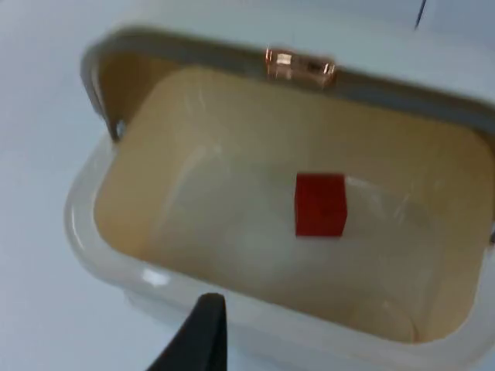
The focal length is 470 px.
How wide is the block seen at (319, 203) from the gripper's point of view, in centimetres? about 5.0 cm
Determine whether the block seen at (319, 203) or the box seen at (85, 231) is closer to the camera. the box
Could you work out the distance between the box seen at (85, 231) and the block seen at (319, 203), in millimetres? about 222 mm
